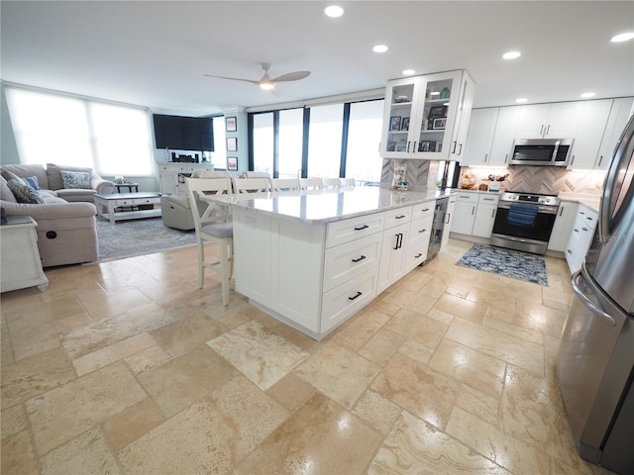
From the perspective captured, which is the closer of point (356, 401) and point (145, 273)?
point (356, 401)

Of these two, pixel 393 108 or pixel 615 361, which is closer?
pixel 615 361

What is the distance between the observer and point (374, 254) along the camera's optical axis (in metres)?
2.15

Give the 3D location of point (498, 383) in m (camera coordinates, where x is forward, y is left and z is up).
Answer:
(1.57, -1.08, -0.87)

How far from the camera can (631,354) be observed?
1.02m

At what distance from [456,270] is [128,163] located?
26.6 feet

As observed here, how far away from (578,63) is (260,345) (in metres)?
4.07

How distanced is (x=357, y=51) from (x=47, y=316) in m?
3.72

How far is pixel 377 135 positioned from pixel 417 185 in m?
1.41

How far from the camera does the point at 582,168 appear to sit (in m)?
3.93

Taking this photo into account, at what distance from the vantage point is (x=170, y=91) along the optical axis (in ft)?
17.3

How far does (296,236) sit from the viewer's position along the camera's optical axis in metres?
1.70

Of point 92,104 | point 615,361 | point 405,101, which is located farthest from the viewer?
point 92,104

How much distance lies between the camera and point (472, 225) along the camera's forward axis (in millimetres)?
4602

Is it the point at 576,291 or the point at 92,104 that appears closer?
the point at 576,291

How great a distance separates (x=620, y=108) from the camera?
3645mm

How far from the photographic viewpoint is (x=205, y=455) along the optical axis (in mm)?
1100

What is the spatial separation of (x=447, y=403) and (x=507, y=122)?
481 centimetres

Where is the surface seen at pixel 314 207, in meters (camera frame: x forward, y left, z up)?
(1.87, 0.02, 0.21)

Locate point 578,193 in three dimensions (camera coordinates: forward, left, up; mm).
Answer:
(4141, -4094, 691)

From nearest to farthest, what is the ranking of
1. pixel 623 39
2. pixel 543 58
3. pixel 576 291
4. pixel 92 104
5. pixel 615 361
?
pixel 615 361 < pixel 576 291 < pixel 623 39 < pixel 543 58 < pixel 92 104

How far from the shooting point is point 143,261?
123 inches

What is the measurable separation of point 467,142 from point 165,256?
5.28 m
